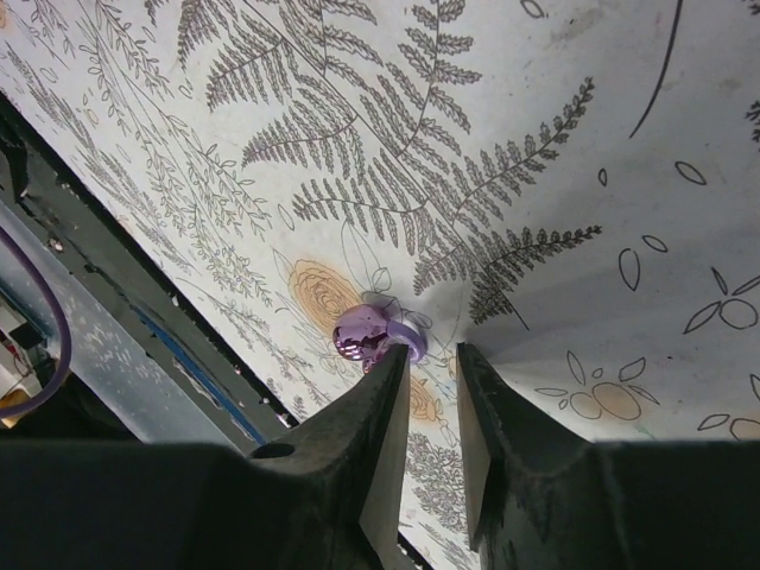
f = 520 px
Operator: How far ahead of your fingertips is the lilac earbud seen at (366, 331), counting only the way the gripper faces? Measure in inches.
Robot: The remaining forward travel before the fingers are even with the lilac earbud seen at (366, 331) is 0.4 in.
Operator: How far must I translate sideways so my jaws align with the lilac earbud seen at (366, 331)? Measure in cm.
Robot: Measured left/right from the fingertips, the lilac earbud seen at (366, 331) sits 2.1 cm left.
